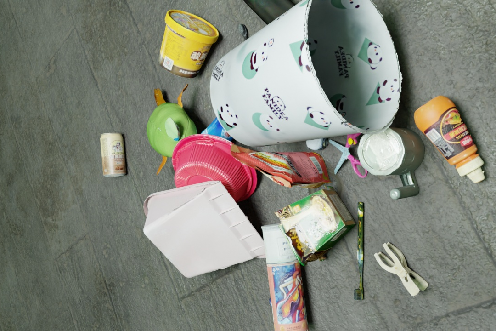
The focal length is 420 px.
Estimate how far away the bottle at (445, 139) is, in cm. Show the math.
Opposite edges: (422, 105), (485, 177)
Physical size ~ 15.4 cm
Size in the image = sqrt((485 - 422)**2 + (177 - 105)**2) = 96 px
Depth = focal length * physical size / size in the image = 420 * 15.4 / 96 = 67.4 cm
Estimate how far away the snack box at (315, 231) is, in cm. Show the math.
Opposite edges: (288, 241), (349, 211)
Physical size ~ 12.7 cm
Size in the image = sqrt((349 - 288)**2 + (241 - 211)**2) = 68 px
Depth = focal length * physical size / size in the image = 420 * 12.7 / 68 = 78.4 cm
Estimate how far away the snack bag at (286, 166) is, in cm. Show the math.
Opposite edges: (233, 157), (326, 165)
Physical size ~ 16.6 cm
Size in the image = sqrt((326 - 233)**2 + (165 - 157)**2) = 93 px
Depth = focal length * physical size / size in the image = 420 * 16.6 / 93 = 75.0 cm
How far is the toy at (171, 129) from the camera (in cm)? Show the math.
Opposite edges: (187, 84), (156, 174)
Physical size ~ 22.1 cm
Size in the image = sqrt((187 - 156)**2 + (174 - 84)**2) = 95 px
Depth = focal length * physical size / size in the image = 420 * 22.1 / 95 = 97.7 cm
